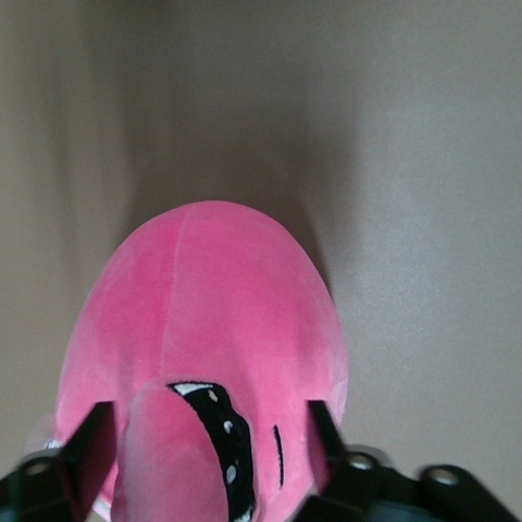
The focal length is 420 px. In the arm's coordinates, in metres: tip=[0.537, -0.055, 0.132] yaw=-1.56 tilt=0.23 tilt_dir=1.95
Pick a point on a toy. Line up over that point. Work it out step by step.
Toy: at (208, 332)
Going straight down, the gripper lands at: (210, 415)
Offset right in the image ≈ -0.003 m
Offset up in the image ≈ 0.031 m
Image right, in the arm's axes = (cos(yaw), sin(yaw)) = (cos(-1.56), sin(-1.56)) = (0.011, -1.000)
Image up, in the arm's axes = (-sin(yaw), cos(yaw)) = (1.000, 0.011)
Move = offset right × image right + offset up × image up = -0.003 × (0.011, -1.000) + 0.031 × (1.000, 0.011) = (0.031, 0.003) m
Goal = tip + move = (0.537, -0.055) + (0.031, 0.003) = (0.568, -0.052) m
Length of the move = √(0.031² + 0.003²) = 0.031 m
Lined up already (within 0.02 m)? 0.031 ≥ 0.02, so no
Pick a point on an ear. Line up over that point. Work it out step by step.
Ear: at (169, 481)
Going straight down, the gripper lands at: (210, 415)
Offset right in the image ≈ 0.002 m
Offset up in the image ≈ 0.010 m (measured in the arm's xy plane; from this camera angle, the point appears below the landing spot)
Image right, in the arm's axes = (cos(yaw), sin(yaw)) = (cos(-1.56), sin(-1.56)) = (0.011, -1.000)
Image up, in the arm's axes = (-sin(yaw), cos(yaw)) = (1.000, 0.011)
Move = offset right × image right + offset up × image up = 0.002 × (0.011, -1.000) + 0.010 × (1.000, 0.011) = (0.010, -0.002) m
Goal = tip + move = (0.537, -0.055) + (0.010, -0.002) = (0.547, -0.057) m
Length of the move = √(0.010² + (-0.002)²) = 0.010 m
Lined up already (within 0.02 m)? 0.010 < 0.02, so yes
